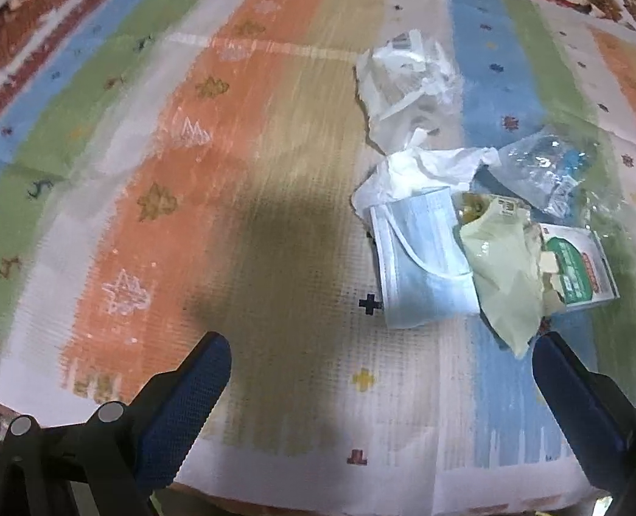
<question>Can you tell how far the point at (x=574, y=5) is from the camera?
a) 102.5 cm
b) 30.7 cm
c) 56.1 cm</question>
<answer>c</answer>
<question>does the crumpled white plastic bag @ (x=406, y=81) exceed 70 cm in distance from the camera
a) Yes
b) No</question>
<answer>b</answer>
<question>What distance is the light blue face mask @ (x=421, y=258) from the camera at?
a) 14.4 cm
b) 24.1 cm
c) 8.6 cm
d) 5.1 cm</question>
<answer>b</answer>
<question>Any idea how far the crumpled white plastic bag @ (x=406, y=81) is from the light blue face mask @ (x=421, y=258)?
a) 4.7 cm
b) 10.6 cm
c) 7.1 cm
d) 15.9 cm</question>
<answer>d</answer>
